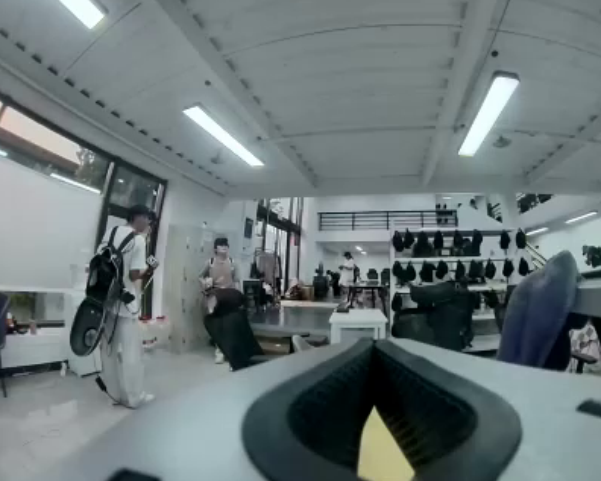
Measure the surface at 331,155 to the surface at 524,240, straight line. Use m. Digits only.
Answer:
3.20
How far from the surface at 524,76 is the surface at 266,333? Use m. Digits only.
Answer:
5.00
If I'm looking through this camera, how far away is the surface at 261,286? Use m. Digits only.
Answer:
5.93
